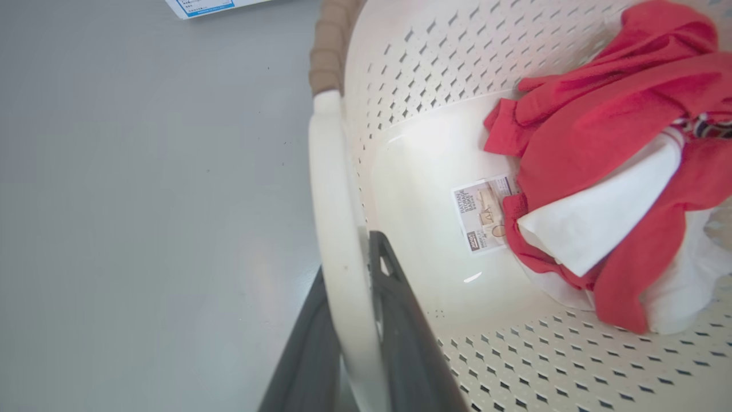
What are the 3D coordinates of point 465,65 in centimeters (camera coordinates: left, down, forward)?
(-6.4, -8.4, 17.5)

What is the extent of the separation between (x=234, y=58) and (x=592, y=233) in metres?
0.469

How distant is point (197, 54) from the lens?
0.402 meters

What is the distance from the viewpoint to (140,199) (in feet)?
1.270

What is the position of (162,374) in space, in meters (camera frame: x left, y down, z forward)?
(0.282, 0.248, 0.372)

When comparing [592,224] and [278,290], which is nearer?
[592,224]

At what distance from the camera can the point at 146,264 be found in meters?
0.382

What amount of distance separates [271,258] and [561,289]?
0.341m

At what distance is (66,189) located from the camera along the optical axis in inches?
14.96

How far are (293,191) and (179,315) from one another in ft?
0.769

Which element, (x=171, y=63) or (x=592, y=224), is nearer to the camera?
(x=592, y=224)

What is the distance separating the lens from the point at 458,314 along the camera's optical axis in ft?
0.658

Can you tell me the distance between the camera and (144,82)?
1.296 feet

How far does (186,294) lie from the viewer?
15.06 inches

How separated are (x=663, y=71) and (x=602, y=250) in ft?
0.340

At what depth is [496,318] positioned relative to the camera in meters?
0.199
